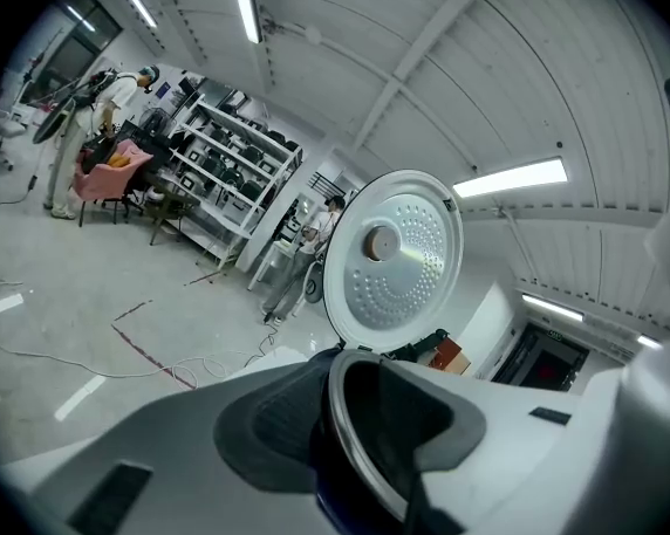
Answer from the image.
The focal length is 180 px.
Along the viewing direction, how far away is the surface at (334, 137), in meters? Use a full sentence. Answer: The depth at the surface at (334, 137) is 2.56 meters.
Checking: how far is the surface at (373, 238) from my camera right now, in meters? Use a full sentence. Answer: Looking through the camera, the surface at (373, 238) is about 0.20 meters away.
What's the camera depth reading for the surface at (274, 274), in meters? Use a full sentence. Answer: From the lens, the surface at (274, 274) is about 2.79 meters away.
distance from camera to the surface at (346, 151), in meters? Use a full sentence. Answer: The picture puts the surface at (346, 151) at a depth of 2.64 meters.
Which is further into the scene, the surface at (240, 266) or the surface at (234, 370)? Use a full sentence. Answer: Of the surface at (240, 266) and the surface at (234, 370), the more remote from the camera is the surface at (240, 266).
